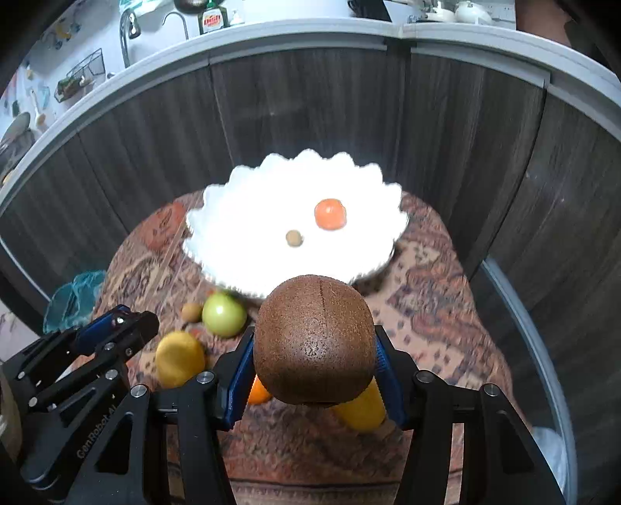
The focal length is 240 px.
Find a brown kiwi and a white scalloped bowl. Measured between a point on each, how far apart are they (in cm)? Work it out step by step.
Brown kiwi: pixel (313, 330), depth: about 8.2 cm
White scalloped bowl: pixel (240, 248), depth: about 32.4 cm
Gap across the image: about 11.4 cm
Depth gap = 32.4 - 8.2 = 24.2 cm
Distance = sqrt(gap across the image^2 + depth gap^2) = sqrt(11.4^2 + 24.2^2) = 26.8 cm
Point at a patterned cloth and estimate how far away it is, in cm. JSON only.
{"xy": [283, 453], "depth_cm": 16.6}
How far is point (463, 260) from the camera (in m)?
0.423
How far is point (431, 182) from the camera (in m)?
0.472
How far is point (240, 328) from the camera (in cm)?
23.9
